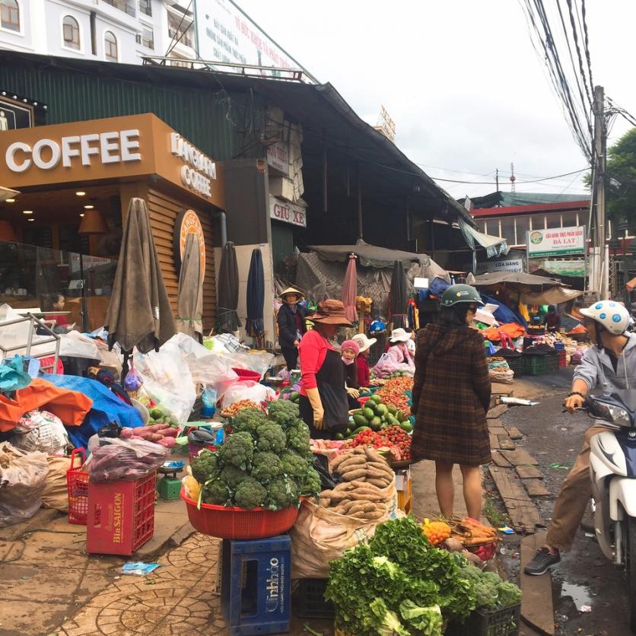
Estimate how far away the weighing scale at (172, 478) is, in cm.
555.9
